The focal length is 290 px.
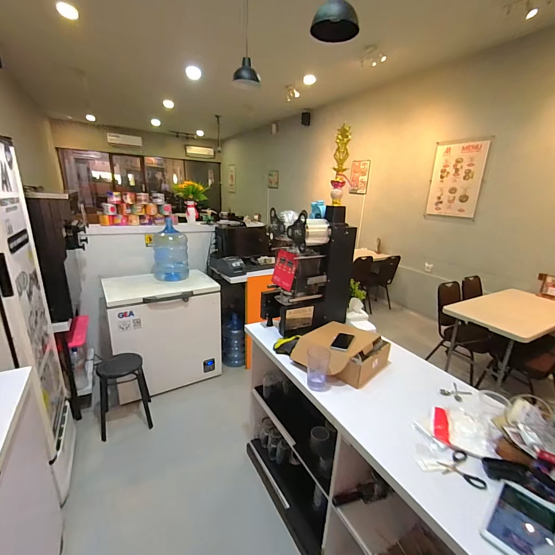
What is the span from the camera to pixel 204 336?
2404mm

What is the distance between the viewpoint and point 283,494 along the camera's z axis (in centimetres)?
146.6

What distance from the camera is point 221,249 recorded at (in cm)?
284.9

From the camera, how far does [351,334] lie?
49.25 inches

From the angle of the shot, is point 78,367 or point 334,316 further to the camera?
point 78,367

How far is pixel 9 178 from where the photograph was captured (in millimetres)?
1305

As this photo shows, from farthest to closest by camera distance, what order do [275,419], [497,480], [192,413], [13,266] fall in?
[192,413]
[275,419]
[13,266]
[497,480]

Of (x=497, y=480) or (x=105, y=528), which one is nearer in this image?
(x=497, y=480)

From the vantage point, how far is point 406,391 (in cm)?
118.1

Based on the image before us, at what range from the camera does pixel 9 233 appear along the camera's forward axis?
122.6cm

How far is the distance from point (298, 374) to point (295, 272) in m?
0.438

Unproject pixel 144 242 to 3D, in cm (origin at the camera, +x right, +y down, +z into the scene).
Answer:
(-120.1, -31.1, 268.7)

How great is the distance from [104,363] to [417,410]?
1889 millimetres

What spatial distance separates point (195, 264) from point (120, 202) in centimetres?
79.4

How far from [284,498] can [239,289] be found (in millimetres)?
1643

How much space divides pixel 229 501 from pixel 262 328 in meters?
0.959

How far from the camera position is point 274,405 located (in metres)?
1.546

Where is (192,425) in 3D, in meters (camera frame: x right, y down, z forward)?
(-0.621, 1.092, 2.140)

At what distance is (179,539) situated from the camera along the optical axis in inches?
54.82

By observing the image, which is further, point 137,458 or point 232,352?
point 232,352

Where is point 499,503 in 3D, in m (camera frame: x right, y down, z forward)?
(0.538, 0.551, 0.688)

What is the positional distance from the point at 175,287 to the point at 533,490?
2.188m

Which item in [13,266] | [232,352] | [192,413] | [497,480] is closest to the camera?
[497,480]
